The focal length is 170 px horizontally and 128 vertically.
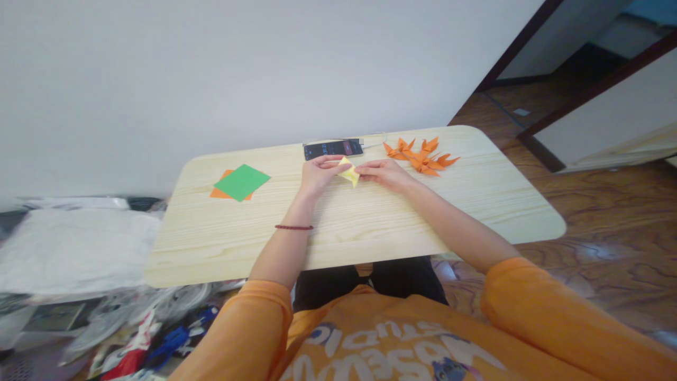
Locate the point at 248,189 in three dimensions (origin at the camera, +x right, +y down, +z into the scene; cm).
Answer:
(-21.5, -0.8, 38.7)

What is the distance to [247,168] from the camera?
1.362 feet

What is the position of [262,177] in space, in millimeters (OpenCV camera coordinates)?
(-191, -46, 403)

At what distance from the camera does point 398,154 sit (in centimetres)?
40.8

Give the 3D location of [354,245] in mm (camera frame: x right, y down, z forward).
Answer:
(24, 130, 308)

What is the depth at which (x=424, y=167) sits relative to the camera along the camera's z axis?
37.8cm

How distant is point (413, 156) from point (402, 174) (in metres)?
0.13

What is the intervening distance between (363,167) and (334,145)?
152 mm

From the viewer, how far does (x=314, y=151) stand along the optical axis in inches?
16.80

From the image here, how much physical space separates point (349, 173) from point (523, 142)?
178.0 cm

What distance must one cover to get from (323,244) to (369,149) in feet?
1.03

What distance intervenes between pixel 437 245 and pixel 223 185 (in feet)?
1.58

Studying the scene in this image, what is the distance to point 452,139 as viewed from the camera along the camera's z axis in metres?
0.44

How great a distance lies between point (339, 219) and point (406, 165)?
229 millimetres

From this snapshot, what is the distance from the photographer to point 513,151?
51.82 inches

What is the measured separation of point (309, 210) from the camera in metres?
0.29

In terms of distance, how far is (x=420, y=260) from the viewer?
0.43 metres

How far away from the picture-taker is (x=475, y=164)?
0.39 meters
